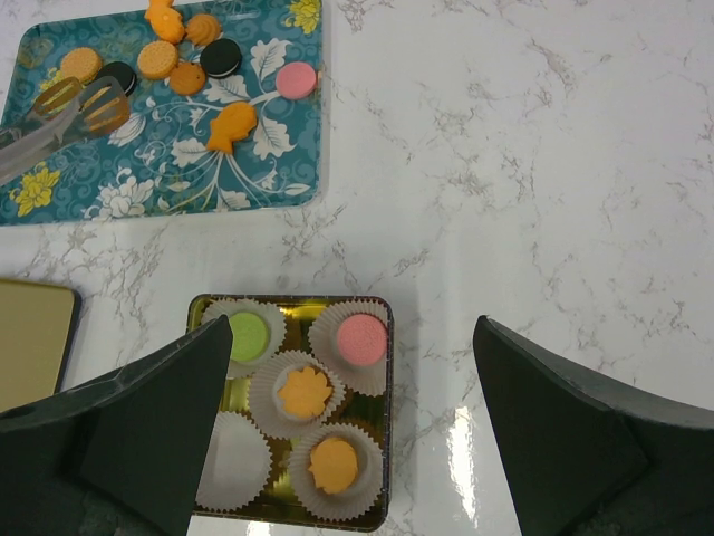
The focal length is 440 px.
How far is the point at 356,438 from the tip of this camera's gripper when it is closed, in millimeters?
225

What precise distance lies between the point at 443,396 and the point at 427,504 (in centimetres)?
8.6

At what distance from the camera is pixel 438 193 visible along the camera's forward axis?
1.370ft

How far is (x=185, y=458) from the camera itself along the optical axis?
0.111 m

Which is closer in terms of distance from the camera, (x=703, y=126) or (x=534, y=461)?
(x=534, y=461)

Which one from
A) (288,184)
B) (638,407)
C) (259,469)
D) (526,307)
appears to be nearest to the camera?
(638,407)

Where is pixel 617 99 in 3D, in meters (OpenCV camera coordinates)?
(0.254, -0.164, 0.418)

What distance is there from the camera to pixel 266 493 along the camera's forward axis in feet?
1.128

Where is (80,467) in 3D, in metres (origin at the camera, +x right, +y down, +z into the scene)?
(-0.044, 0.032, 0.069)

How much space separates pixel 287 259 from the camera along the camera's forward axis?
0.422 metres

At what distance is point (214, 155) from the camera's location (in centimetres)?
45.8

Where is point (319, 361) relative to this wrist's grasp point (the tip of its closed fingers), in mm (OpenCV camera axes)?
(-27, 55, 212)

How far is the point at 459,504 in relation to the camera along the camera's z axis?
348 millimetres

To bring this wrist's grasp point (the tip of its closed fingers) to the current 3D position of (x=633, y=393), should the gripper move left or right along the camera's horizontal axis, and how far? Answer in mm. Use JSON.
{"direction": "right", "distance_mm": 56}

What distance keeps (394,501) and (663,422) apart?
1.108 feet

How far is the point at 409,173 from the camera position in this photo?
427 mm

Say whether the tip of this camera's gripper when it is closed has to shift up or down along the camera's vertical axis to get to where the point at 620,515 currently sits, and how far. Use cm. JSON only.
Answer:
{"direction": "down", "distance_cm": 1.9}

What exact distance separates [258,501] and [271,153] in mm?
321

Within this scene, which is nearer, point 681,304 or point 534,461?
point 534,461

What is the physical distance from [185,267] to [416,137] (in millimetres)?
264

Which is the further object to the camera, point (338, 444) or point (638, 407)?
point (338, 444)

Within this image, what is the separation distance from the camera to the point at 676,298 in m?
0.365

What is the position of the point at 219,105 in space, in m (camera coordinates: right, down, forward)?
(-0.148, -0.178, 0.474)

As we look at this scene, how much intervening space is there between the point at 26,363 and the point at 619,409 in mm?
519

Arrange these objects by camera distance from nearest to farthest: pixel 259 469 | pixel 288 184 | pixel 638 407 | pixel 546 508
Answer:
pixel 638 407
pixel 546 508
pixel 259 469
pixel 288 184

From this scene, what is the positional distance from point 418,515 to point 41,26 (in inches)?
27.03

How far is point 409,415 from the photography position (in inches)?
14.57
